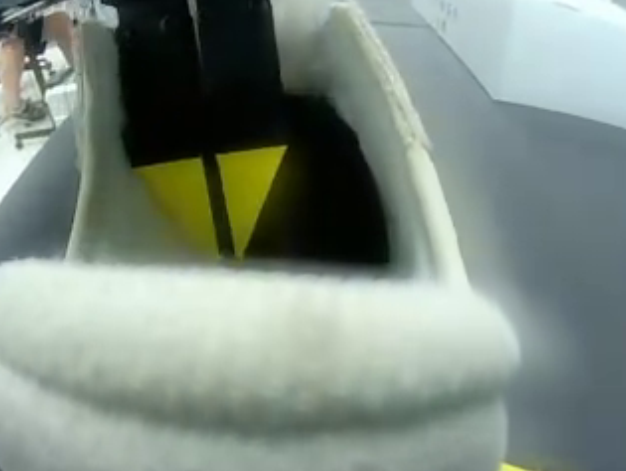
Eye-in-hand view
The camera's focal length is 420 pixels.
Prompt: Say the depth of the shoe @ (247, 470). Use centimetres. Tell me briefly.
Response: Depth: 3.6 cm.

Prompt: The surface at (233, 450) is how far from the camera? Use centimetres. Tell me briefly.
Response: Somewhere near 3.6 cm.

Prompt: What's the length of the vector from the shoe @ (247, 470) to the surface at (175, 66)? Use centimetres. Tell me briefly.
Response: About 10.3 cm, straight-line.

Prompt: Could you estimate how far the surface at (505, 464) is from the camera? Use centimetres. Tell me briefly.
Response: I'd estimate 11.6 cm.

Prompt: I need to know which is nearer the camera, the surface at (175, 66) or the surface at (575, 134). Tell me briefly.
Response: Should be the surface at (175, 66).

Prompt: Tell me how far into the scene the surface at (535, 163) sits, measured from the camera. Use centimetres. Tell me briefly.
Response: Maybe 25.0 cm.

